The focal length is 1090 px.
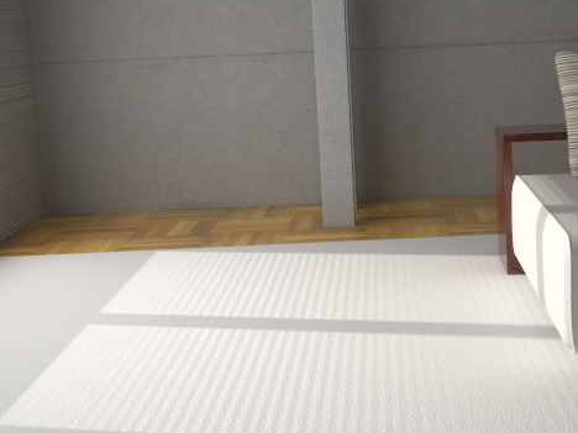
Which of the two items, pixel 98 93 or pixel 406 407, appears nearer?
pixel 406 407

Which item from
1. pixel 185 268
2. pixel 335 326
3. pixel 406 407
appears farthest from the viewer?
pixel 185 268

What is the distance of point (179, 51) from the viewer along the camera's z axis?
7.80 meters

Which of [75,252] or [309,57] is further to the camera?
[309,57]

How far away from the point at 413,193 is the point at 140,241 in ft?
6.73

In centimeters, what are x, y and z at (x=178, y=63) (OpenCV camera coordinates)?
(-78, -109, 781)

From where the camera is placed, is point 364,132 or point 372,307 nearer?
point 372,307

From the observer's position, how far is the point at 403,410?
3733mm

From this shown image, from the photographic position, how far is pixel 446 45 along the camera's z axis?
7633 mm

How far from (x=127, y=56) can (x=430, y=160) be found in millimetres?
2273

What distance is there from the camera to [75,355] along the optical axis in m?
4.63

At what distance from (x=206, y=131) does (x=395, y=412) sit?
4.46m

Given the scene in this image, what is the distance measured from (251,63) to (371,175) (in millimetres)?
1171

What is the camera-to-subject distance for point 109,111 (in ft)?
26.0

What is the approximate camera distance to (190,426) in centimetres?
375

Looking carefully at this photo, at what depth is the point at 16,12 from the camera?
7595 mm

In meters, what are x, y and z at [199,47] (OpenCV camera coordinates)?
(-0.63, -1.20, 7.78)

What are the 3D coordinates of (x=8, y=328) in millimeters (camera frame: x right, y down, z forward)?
(-1256, 501, 5122)

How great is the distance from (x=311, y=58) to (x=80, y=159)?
1.81 metres

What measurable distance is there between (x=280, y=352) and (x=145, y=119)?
12.4 ft

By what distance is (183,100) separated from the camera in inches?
309

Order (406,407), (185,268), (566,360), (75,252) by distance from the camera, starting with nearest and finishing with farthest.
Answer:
(406,407)
(566,360)
(185,268)
(75,252)

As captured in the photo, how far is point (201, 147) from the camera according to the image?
791 centimetres
